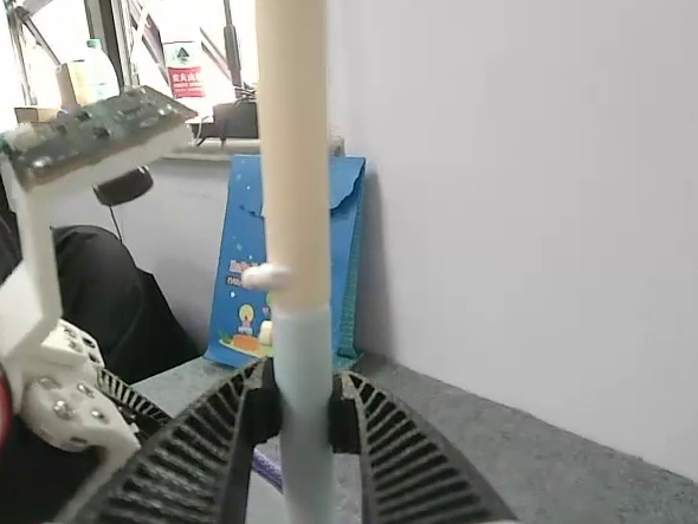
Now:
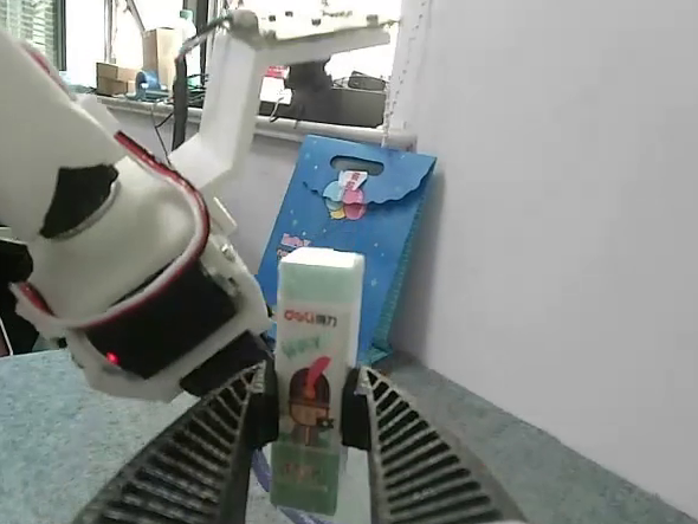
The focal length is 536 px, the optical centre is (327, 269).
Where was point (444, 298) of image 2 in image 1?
[401, 294]
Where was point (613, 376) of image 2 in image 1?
[574, 343]
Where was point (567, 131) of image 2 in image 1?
[483, 112]
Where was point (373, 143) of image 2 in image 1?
hidden
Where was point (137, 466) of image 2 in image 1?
on the gripper
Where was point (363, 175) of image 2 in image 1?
hidden
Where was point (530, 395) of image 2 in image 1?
[501, 374]
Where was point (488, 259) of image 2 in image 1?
[434, 249]
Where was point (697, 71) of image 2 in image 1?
[594, 32]
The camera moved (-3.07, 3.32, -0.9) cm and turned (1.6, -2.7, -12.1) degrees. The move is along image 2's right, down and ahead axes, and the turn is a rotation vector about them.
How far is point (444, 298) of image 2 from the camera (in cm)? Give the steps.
In image 1: (401, 294)
Lens distortion: small
Corrected for the turn = (401, 294) rotated by (-1.6, 2.7, 12.1) degrees = (418, 327)
Parallax in y = 327 - 298 = 29 px
Pixels from centre = 327 - 269 = 58 px
Depth = (focal length * move down - pixels from centre * move ahead) / parallax = (536 * 3.32 - 58 * (-0.9)) / 29 = (1779.52 - (-52.2)) / 29 = 1831.72 / 29 = 63.2 cm
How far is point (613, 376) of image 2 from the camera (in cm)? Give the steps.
In image 1: (574, 343)
Lens distortion: small
Corrected for the turn = (574, 343) rotated by (-1.6, 2.7, 12.1) degrees = (583, 414)
Parallax in y = 414 - 376 = 38 px
Pixels from centre = 414 - 269 = 145 px
Depth = (focal length * move down - pixels from centre * move ahead) / parallax = (536 * 3.32 - 145 * (-0.9)) / 38 = (1779.52 - (-130.5)) / 38 = 1910.02 / 38 = 50.3 cm
